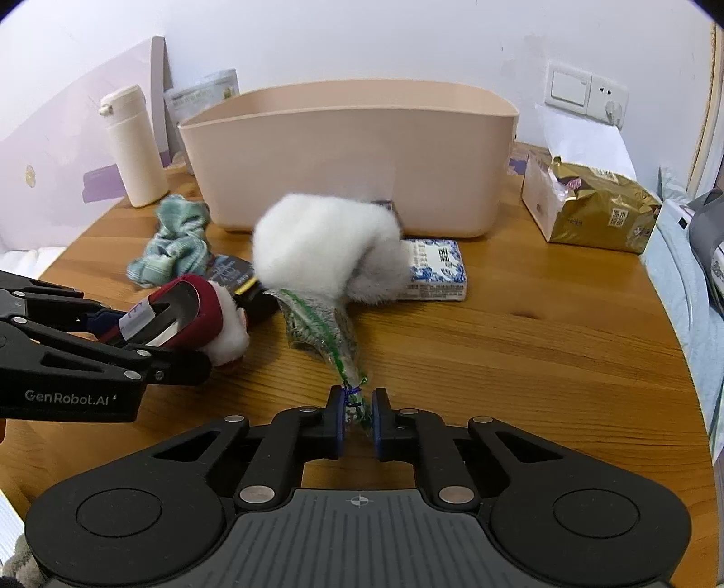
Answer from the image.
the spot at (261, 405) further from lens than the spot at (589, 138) No
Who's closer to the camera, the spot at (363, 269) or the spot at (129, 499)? Out of the spot at (363, 269) and the spot at (129, 499), closest to the camera is the spot at (129, 499).
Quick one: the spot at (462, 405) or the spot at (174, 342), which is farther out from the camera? Given the spot at (174, 342) and the spot at (462, 405), the farther one from the lens is the spot at (462, 405).
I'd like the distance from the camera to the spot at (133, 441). The spot at (133, 441) is at a depth of 161 mm.
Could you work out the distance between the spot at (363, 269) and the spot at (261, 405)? The 3D distance between the spot at (363, 269) and the spot at (261, 405) comes to 97 mm.
